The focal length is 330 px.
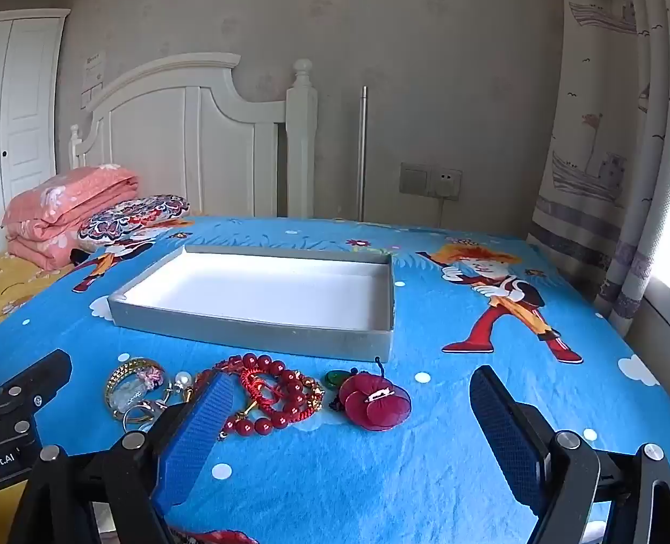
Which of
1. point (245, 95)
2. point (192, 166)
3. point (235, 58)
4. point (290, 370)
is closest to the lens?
point (290, 370)

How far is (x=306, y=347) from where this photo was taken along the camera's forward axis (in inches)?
10.59

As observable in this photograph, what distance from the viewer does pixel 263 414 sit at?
21.0 cm

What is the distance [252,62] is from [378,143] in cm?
53.0

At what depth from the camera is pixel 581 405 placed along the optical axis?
0.200 metres

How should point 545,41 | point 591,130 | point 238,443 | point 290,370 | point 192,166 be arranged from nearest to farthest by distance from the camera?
point 238,443 < point 290,370 < point 591,130 < point 545,41 < point 192,166

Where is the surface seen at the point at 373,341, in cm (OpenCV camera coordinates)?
(3.0, 5.4, 25.6)

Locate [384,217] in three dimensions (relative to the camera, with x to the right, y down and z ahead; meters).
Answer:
(0.148, -0.162, 0.973)

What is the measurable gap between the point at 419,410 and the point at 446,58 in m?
0.904

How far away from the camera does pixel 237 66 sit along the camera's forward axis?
3.133 ft

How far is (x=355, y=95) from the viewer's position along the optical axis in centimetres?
87.2

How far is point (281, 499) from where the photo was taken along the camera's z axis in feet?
0.500

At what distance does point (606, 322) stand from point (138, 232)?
0.795m

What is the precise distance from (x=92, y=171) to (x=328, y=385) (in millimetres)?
1331

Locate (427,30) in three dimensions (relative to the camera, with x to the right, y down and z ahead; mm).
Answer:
(248, -687, 727)

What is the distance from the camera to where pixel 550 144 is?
0.565m

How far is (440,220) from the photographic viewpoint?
0.914 m

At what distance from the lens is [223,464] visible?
171 mm

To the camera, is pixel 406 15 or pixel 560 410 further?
pixel 406 15

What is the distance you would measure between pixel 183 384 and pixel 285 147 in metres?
0.885

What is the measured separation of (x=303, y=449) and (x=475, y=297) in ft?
0.919

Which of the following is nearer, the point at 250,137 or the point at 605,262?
the point at 605,262

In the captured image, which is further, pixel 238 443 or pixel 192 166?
pixel 192 166
